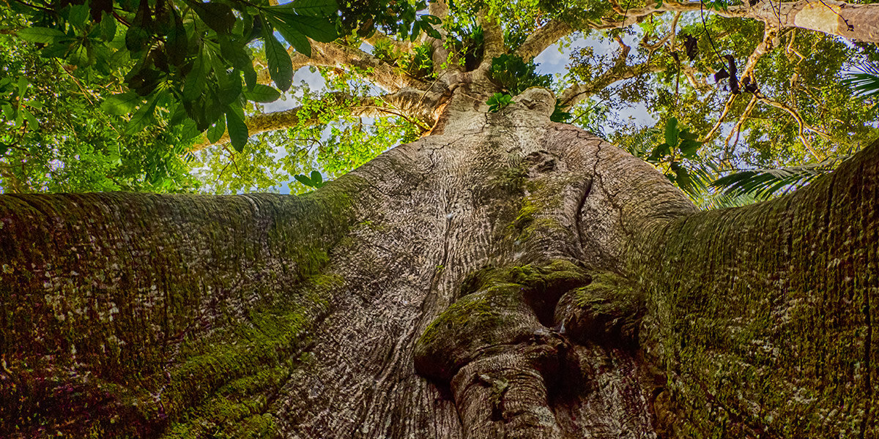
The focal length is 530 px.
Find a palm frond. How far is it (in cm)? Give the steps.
Location: (774, 178)
Opposite edges: (711, 185), (847, 157)
Apparent span = √((847 − 711)² + (185 − 157)²) = 139 px
Physical span ≈ 104.5 cm
Distance from the camera = focal length × physical span ÷ apparent span = 530 × 104.5 ÷ 139 = 398.5 cm
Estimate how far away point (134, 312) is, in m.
2.11
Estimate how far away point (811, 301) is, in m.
1.79
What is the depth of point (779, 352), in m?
1.84
